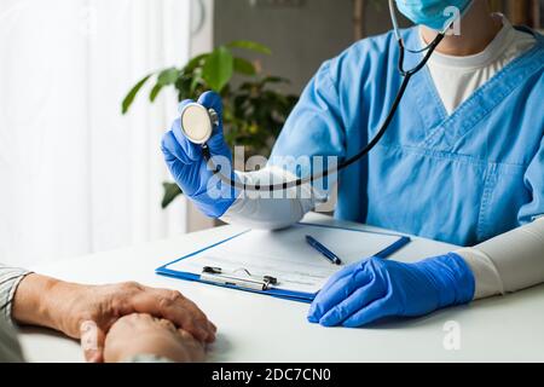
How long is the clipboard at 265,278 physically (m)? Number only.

0.307

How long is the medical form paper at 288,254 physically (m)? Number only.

0.307

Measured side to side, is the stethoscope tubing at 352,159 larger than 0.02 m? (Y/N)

N

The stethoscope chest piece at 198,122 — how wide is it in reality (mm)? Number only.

46

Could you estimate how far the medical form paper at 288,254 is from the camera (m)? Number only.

1.324

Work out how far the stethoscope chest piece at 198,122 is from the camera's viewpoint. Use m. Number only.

1.240

